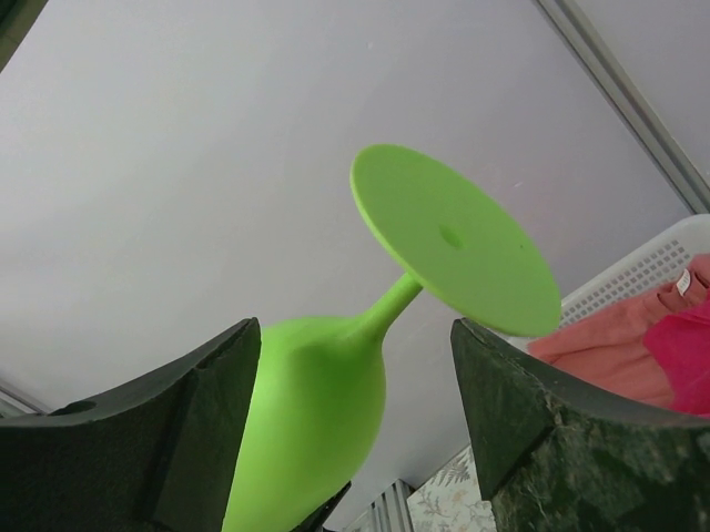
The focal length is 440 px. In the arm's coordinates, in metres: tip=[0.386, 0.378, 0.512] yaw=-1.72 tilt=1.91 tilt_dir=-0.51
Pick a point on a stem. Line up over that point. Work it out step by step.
Stem: pixel (375, 320)
Spot straight below the gripper: (361, 328)
Gap right in the picture ≈ 0.007 m
Gap up in the picture ≈ -0.003 m
Picture right, in the arm's axes = (cos(yaw), sin(yaw)) = (cos(-1.72), sin(-1.72)) = (-0.149, -0.989)
Picture up, in the arm's axes = (-sin(yaw), cos(yaw)) = (0.989, -0.149)
Move = gap right × picture right + gap up × picture up = 0.007 × (-0.149, -0.989) + (-0.003) × (0.989, -0.149) = (-0.004, -0.006) m
Goal = tip + move = (0.386, 0.378) + (-0.004, -0.006) = (0.382, 0.372) m
Length of the move = √((-0.004)² + (-0.006)²) = 0.007 m
Lined up to begin with (within 0.02 m)? 0.007 < 0.02, so yes
